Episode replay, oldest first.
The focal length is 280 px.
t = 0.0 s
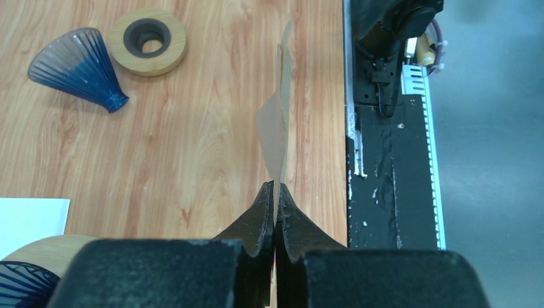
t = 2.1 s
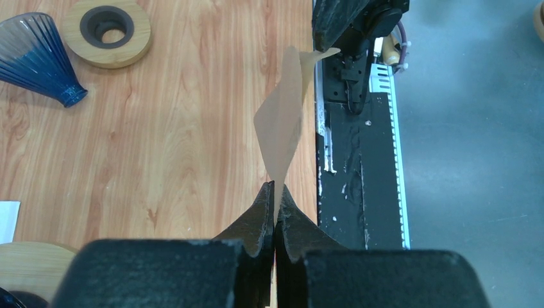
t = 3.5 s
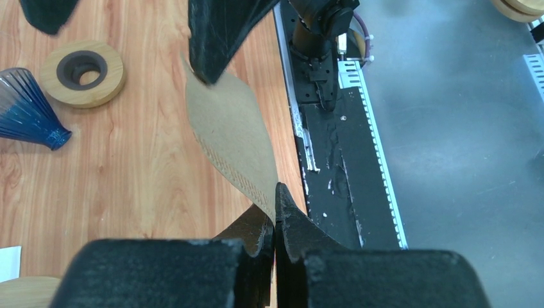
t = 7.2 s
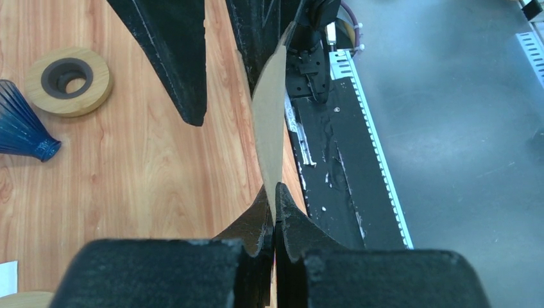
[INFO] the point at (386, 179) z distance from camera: 0.393 meters.
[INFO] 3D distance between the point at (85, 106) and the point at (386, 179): 0.413 meters.
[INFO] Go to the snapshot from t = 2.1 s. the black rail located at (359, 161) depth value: 0.392 meters.
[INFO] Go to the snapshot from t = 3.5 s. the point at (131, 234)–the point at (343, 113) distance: 0.334 meters.
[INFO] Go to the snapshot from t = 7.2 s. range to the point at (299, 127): 0.404 meters.
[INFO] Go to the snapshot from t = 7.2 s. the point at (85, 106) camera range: 0.350 meters.
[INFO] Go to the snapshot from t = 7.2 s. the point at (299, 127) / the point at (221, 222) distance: 0.172 meters.
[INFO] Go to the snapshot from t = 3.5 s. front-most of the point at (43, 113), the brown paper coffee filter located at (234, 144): The brown paper coffee filter located at (234, 144).
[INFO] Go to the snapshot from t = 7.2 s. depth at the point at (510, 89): 0.472 meters.
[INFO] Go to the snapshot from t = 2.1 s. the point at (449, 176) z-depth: 0.418 meters.
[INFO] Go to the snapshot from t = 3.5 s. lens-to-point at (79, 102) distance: 0.351 meters.
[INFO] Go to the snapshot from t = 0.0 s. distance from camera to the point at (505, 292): 0.352 meters.
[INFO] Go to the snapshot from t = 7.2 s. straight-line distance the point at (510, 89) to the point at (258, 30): 0.555 meters.
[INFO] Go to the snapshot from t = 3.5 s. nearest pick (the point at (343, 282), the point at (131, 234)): The point at (343, 282).
